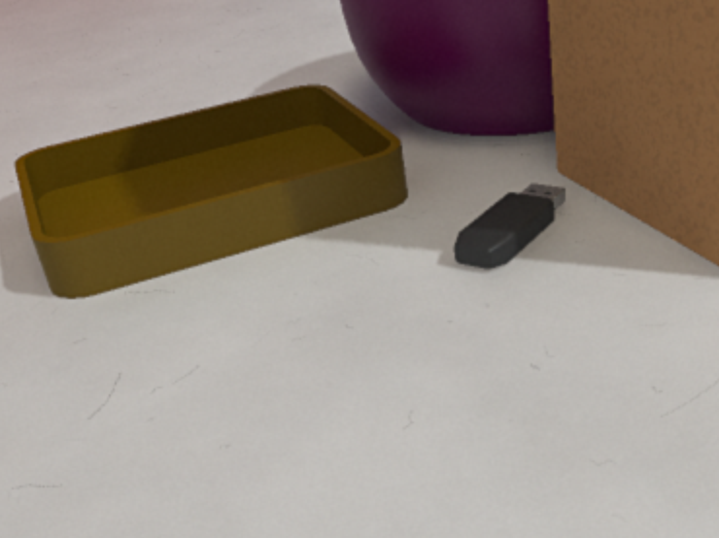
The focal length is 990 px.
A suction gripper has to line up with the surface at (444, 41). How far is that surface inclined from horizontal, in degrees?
83
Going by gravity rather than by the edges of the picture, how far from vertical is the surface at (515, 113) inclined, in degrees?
33
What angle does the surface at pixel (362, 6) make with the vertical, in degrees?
3
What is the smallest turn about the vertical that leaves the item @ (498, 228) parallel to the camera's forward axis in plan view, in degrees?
41
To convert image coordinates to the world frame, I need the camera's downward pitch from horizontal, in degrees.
27
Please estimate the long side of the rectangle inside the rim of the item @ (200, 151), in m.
0.11
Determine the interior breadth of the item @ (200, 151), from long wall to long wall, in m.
0.09
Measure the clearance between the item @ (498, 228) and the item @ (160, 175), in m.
0.04
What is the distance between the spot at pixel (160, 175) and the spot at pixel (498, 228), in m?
0.15
